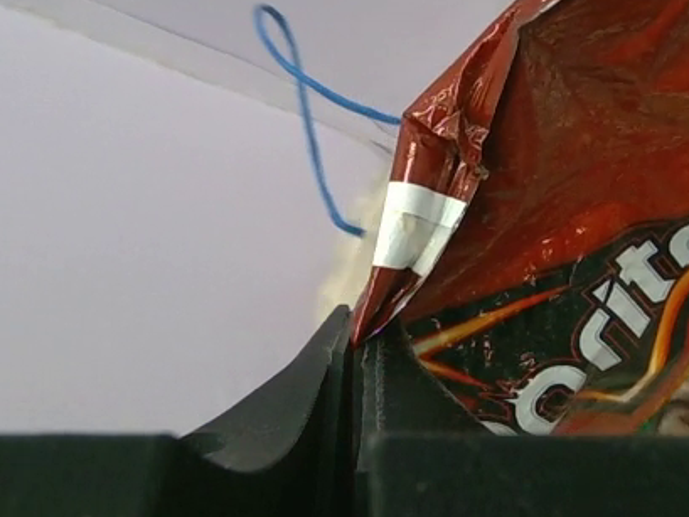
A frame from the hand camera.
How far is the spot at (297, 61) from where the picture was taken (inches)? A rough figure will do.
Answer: 20 in
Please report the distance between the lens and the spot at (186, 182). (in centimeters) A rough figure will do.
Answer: 45 cm
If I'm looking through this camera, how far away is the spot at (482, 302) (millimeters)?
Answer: 135 mm
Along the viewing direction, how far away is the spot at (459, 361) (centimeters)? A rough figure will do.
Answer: 14 cm
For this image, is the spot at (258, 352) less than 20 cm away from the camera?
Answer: No
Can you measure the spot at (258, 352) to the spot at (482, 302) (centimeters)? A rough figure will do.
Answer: 32 cm
